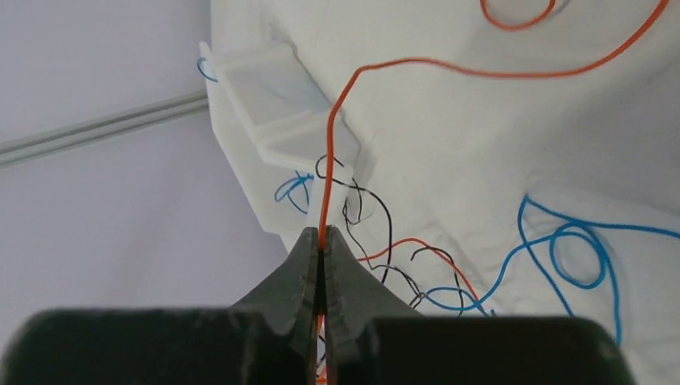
**The spot at pixel <210, 123>: more than 0.6 meters from the lens or not? Yes or no?**
Yes

**How far from the camera would you say the spot at pixel <47, 164> is? Use m. A rough figure will do. Reply in plain English.**
The estimated depth of the spot at pixel <47, 164> from the camera is 0.69 meters.

**Is the spot at pixel <510, 23> or is the spot at pixel <286, 309> the farther one from the camera? Reply in plain English.**
Between the spot at pixel <286, 309> and the spot at pixel <510, 23>, the one that lies farther from the camera is the spot at pixel <510, 23>.

**Can you tell how far the spot at pixel <345, 88> is from the camera? Use m. A rough figure will do. Reply in plain English.**
From where the picture was taken, the spot at pixel <345, 88> is about 0.32 meters away.

**Where along the depth axis is the spot at pixel <529, 192>, counting from the camera? Use m. A rough figure will do. Reply in plain English.**
The estimated depth of the spot at pixel <529, 192> from the camera is 0.20 meters.

**Find the depth of the spot at pixel <369, 243>. Use m. A rough figure will do. Reply in plain English.**
The range from the camera to the spot at pixel <369, 243> is 0.37 meters.

**What's the straight distance from the spot at pixel <529, 192> over to the spot at pixel <345, 88>? Use m. A rough figure will do. Reply in plain English.**
Straight-line distance, the spot at pixel <529, 192> to the spot at pixel <345, 88>: 0.17 meters.

